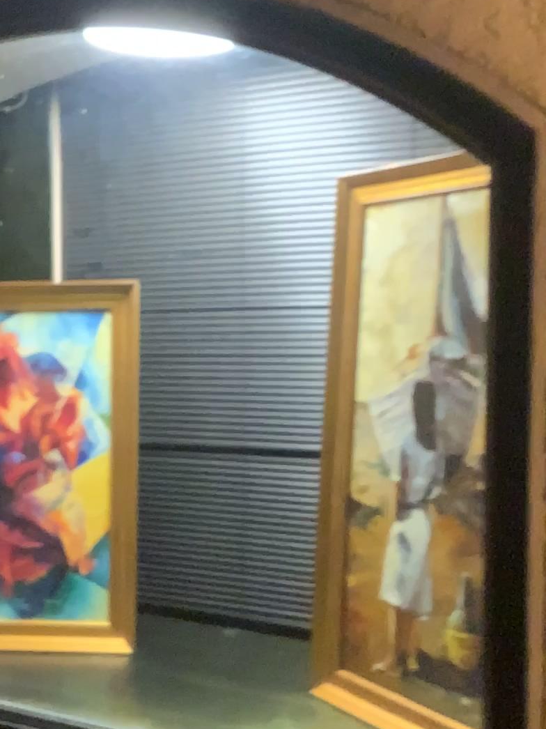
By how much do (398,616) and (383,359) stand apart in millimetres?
518

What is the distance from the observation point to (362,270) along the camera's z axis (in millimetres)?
2402

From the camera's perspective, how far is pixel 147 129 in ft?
10.1

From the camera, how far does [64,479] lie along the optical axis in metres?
2.77

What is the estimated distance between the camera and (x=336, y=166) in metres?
2.77

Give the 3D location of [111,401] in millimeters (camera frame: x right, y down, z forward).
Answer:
(-422, 97, 2925)

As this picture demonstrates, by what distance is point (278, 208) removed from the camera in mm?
2873

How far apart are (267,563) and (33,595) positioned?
0.61 meters

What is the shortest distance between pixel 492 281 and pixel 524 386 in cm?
17

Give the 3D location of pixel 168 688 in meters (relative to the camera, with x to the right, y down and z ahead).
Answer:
(-0.22, 0.69, 2.40)

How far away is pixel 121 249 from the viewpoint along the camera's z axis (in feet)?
10.2

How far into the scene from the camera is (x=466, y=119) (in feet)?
5.67

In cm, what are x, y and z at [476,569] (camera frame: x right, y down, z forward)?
(36, 36, 203)

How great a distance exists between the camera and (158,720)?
212 centimetres

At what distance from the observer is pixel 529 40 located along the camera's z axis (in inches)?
64.2
